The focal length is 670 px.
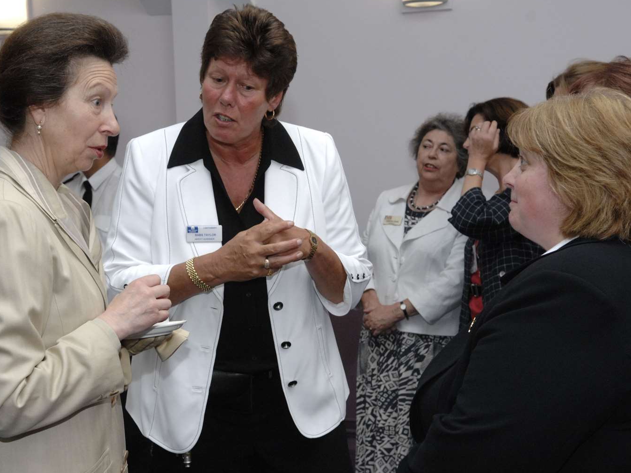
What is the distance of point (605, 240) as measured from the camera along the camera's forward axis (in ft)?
3.98

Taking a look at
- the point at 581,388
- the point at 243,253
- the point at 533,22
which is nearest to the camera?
the point at 581,388

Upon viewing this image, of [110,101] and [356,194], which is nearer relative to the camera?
[110,101]

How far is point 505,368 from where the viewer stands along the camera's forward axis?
1.16 meters

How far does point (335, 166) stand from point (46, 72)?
90 centimetres

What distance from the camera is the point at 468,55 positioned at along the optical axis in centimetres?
466

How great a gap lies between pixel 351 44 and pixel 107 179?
2.05 meters

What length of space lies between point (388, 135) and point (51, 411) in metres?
3.92

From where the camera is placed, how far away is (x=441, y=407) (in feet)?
4.47

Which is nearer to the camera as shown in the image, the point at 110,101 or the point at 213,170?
the point at 110,101

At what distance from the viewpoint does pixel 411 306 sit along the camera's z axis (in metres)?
3.05

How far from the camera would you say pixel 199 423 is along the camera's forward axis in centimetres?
174

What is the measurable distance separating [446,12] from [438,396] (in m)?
3.83

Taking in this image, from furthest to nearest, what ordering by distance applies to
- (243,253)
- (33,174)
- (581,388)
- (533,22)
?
1. (533,22)
2. (243,253)
3. (33,174)
4. (581,388)

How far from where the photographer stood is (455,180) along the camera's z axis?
132 inches

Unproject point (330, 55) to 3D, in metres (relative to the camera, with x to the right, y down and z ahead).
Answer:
(0.10, -1.30, 4.81)

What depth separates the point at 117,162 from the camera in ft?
17.2

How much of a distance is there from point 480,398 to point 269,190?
0.91m

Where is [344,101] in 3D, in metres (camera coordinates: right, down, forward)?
(0.21, -0.98, 4.84)

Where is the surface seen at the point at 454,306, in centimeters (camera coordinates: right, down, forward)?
(63, 32, 304)

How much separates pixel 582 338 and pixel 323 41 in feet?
13.2

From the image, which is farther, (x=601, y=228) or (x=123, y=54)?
(x=123, y=54)

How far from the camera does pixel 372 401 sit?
3.09 meters
